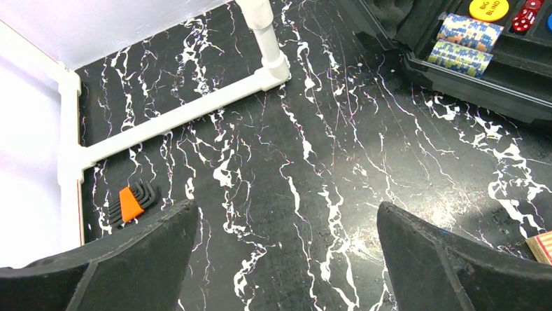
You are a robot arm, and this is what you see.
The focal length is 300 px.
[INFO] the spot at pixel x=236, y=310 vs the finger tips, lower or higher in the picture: lower
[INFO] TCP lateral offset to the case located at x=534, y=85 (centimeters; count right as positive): +29.9
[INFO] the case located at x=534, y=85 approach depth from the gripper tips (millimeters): 231
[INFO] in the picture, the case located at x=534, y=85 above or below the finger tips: above
